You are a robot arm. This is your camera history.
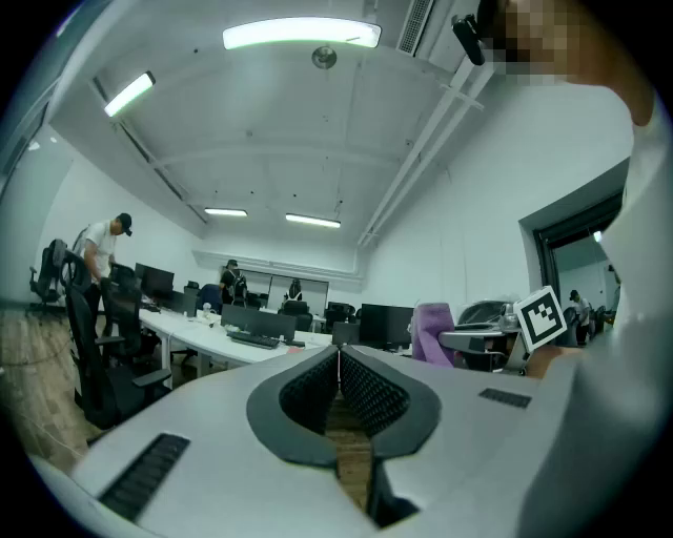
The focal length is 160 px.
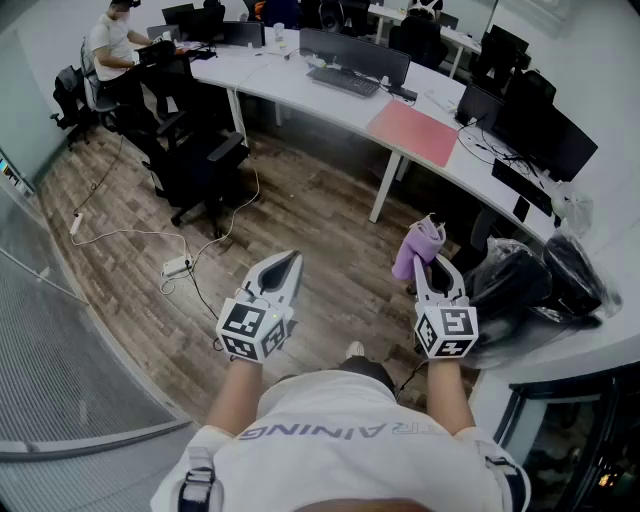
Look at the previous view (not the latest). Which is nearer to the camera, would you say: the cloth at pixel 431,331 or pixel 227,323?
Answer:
cloth at pixel 431,331
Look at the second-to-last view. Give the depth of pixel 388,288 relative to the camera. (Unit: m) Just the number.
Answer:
2.91
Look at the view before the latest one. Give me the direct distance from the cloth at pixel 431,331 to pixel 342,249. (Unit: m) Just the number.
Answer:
4.30
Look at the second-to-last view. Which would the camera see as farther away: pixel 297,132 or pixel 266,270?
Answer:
pixel 266,270
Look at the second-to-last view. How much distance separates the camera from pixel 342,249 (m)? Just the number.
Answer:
4.48
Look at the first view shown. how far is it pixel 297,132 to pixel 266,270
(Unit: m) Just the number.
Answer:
3.64
